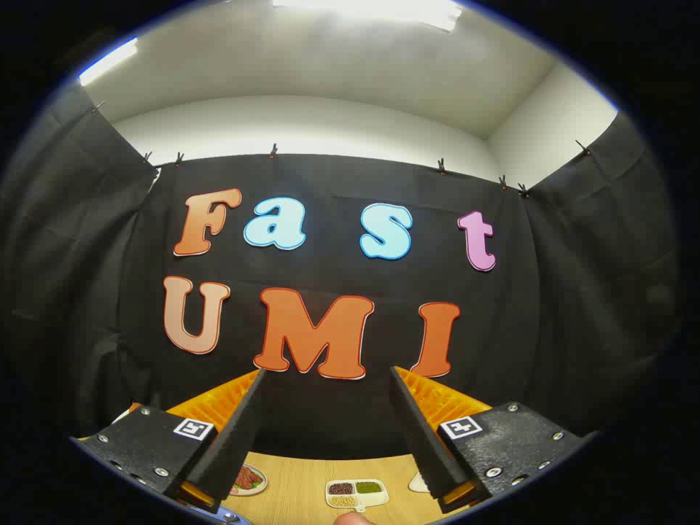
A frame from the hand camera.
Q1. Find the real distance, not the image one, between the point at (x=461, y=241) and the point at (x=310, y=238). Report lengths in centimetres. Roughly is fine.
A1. I get 52 centimetres.

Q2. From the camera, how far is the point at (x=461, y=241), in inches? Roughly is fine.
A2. Looks like 30 inches.

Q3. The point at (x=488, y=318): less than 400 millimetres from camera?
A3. No

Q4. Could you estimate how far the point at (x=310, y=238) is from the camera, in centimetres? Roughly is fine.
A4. Close to 75 centimetres.

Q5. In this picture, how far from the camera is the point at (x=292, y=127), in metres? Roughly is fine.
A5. I'd say 1.13 metres.

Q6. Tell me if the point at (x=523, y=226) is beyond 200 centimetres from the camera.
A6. No

